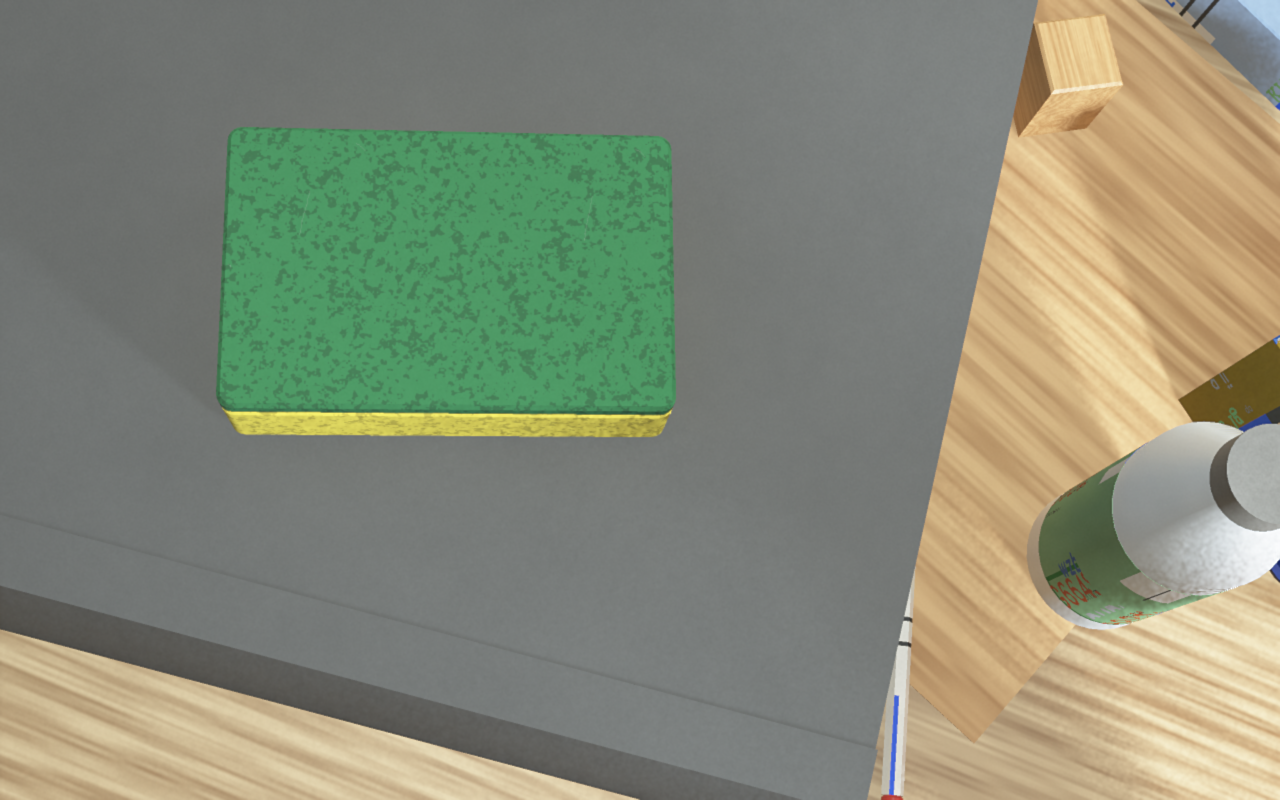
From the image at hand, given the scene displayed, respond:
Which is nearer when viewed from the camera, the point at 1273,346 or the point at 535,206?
the point at 535,206

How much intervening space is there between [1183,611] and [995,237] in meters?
0.160

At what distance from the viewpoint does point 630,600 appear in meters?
0.440

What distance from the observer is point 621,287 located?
427mm

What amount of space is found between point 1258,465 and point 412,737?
296 mm

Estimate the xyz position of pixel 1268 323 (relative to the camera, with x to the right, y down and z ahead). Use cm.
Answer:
(24.7, -3.0, 70.2)

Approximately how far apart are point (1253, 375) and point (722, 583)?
0.278 m

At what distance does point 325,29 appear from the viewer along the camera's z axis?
1.539ft

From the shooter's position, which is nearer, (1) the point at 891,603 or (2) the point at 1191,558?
(1) the point at 891,603

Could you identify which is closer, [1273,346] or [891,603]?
[891,603]

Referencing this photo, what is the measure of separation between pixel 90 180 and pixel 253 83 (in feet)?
0.159

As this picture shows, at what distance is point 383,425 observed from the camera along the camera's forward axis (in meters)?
0.432

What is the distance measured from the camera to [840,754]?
0.435 m

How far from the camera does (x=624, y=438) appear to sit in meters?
0.450

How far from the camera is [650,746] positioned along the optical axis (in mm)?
431

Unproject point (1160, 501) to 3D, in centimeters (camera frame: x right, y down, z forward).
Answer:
(16.1, 3.1, 55.4)

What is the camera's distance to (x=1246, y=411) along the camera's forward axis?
0.648 meters

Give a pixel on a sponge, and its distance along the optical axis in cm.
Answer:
[446, 283], 42.4 cm
